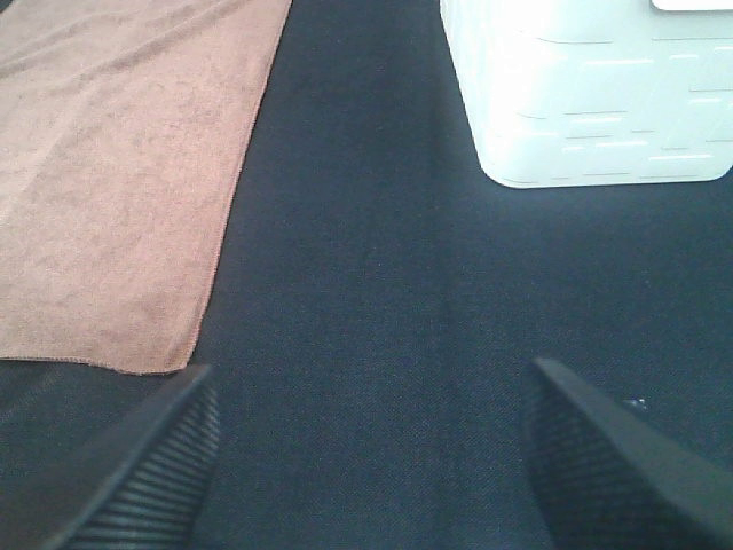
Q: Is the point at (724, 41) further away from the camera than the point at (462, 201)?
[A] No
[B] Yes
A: A
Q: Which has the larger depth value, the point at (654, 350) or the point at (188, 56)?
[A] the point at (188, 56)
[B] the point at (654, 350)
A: A
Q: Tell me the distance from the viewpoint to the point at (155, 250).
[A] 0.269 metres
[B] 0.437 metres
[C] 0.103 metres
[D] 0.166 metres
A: B
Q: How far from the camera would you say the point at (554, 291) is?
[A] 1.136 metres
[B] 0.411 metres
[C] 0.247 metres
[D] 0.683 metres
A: B
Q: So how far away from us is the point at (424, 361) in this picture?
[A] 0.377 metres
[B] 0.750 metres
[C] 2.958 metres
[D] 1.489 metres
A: A
